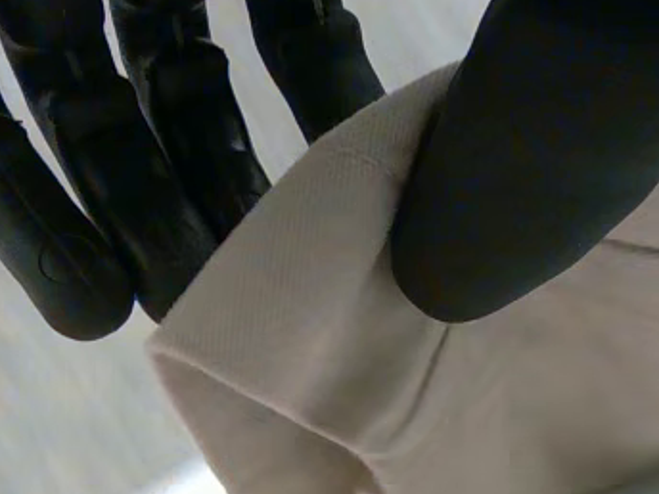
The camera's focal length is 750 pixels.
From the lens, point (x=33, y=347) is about 57.7 cm away.
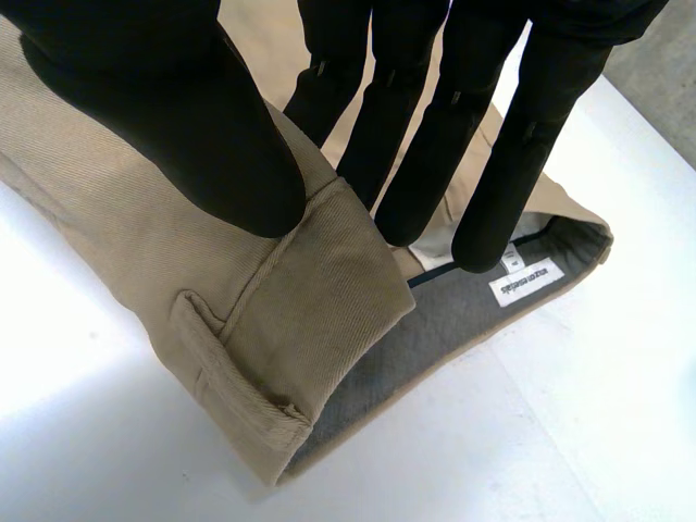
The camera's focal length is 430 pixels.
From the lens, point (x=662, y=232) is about 42.2 cm away.
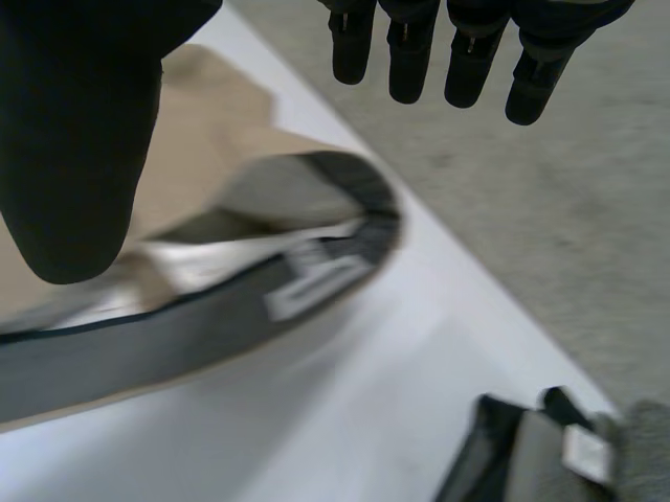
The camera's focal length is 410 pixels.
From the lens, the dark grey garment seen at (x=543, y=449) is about 28.7 cm away.
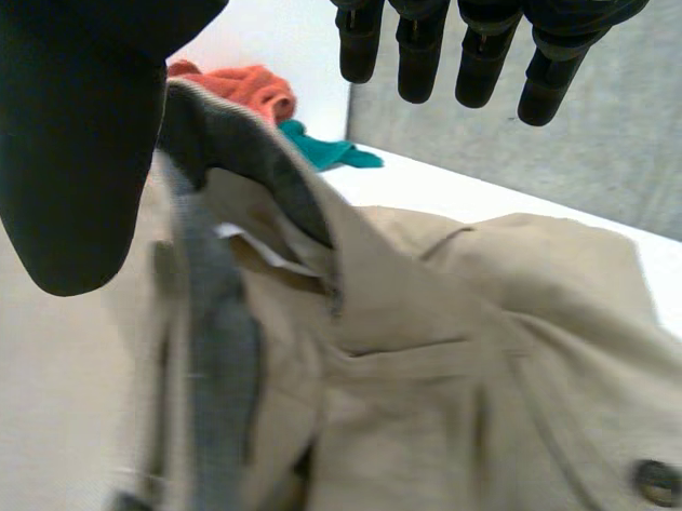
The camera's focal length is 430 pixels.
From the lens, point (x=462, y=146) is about 69.8 cm away.
